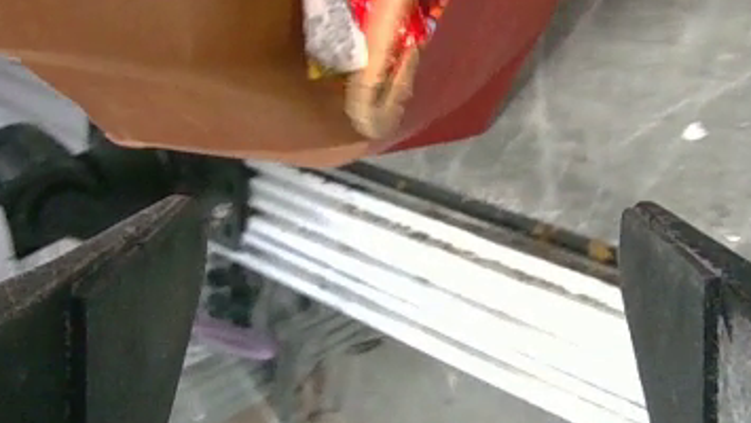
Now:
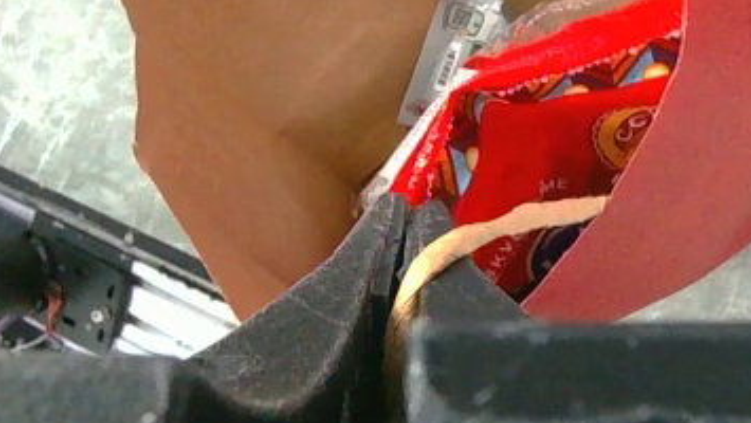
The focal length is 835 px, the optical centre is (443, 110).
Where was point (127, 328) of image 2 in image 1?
[253, 221]
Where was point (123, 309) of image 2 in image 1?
[244, 202]
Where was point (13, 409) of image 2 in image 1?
moved
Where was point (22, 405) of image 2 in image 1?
moved
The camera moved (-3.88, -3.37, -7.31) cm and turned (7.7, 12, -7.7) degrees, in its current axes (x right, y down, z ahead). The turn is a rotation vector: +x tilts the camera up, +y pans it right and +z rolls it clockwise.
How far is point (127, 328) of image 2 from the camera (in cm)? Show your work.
Match in image 1: (253, 221)
Lens distortion: small
Corrected for the turn = (253, 221) rotated by (-7.7, -12, 7.7) degrees = (26, 309)
Shift in x = 26 - 127 = -101 px
Pixels from centre = 26 - 443 = -417 px
Depth = (focal length * move right - pixels from centre * move ahead) / shift = (835 * (-3.88) - (-417) * (-7.31)) / (-101) = (-3239.8 - 3048.27) / (-101) = -6288.07 / (-101) = 62.3 cm
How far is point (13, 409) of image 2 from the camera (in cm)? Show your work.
Match in image 1: it moved, so can't triangulate
Depth by eye ~ 3.9 cm
